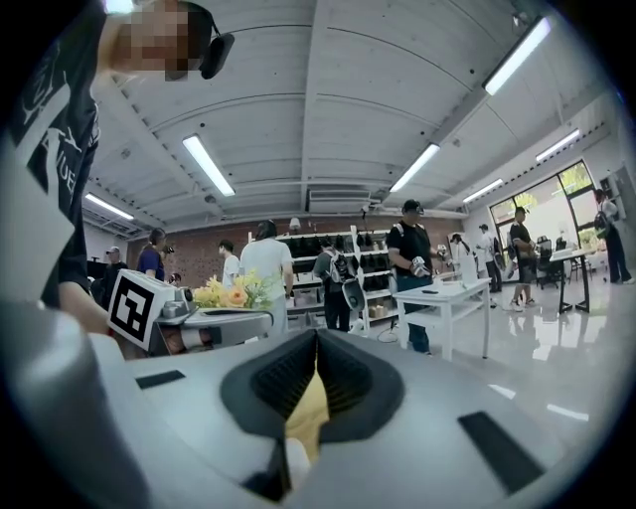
Input: Is pixel (431, 190) out past 6 metres from the camera?
Output: no
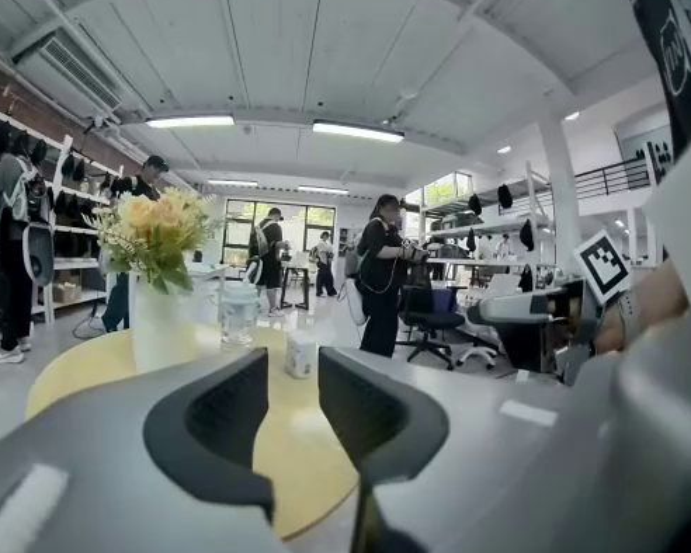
Input: Is pixel (219, 150) out past 7 metres from the camera?
Output: no
